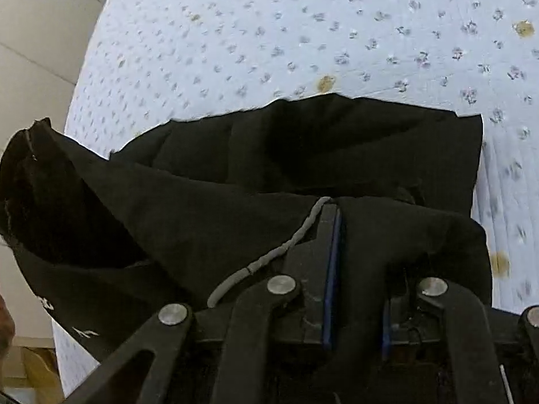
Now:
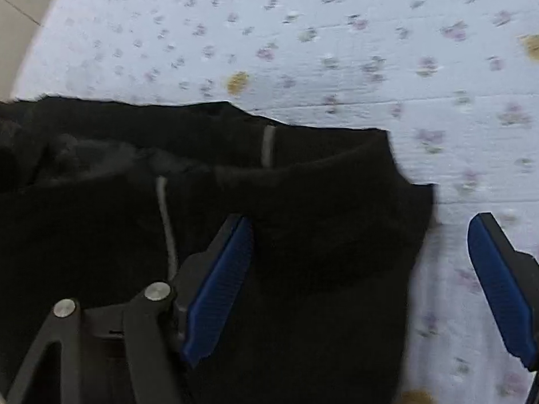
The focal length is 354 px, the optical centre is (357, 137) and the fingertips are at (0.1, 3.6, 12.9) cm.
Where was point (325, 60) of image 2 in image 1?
[389, 59]
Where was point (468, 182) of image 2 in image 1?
[496, 116]
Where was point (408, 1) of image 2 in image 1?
[435, 13]
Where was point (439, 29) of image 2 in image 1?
[459, 28]
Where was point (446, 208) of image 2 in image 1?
[487, 132]
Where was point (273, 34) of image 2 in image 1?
[342, 47]
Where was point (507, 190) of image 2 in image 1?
[521, 116]
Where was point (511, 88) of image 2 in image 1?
[511, 58]
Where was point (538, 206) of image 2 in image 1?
out of view
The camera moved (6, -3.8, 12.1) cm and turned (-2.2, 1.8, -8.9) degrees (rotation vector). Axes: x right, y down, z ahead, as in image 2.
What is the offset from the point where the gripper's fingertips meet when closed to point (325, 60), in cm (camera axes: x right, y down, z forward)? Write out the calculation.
In image 1: (389, 59)
Lens distortion: small
Without the rotation = (389, 59) rotated by (2.2, -1.8, 8.9) degrees = (391, 50)
Parallax in x = 391 - 325 = 66 px
Pixels from centre = 391 - 357 = 34 px
Depth = (focal length * move right - pixels from centre * move ahead) / parallax = (354 * 6 - 34 * 12.1) / 66 = (2124 - 411.4) / 66 = 1712.6 / 66 = 25.9 cm
Right of the camera: about -2.4 cm
Down from the camera: about -5.8 cm
From the fingertips = (right, down, depth) - fingertips = (-2.4, -5.8, 25.9) - (0.1, 3.6, 12.9) = (-2.5, -9.4, 13.0) cm
Is that point where the fingertips would close? no
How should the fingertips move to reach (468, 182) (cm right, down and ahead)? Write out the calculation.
In image 1: (496, 116)
Lens distortion: small
Without the rotation = (496, 116) rotated by (2.2, -1.8, 8.9) degrees = (486, 123)
Parallax in y = 123 - 182 = -59 px
Pixels from centre = 123 - 137 = -14 px
Depth = (focal length * move down - pixels from centre * move ahead) / parallax = (354 * (-3.8) - (-14) * 12.1) / (-59) = (-1345.2 - (-169.4)) / (-59) = -1175.8 / (-59) = 19.9 cm
Right of the camera: about 6.5 cm
Down from the camera: about 2.6 cm
From the fingertips = (right, down, depth) - fingertips = (6.5, 2.6, 19.9) - (0.1, 3.6, 12.9) = (6.4, -1.0, 7.0) cm
Is that point where the fingertips would close? no
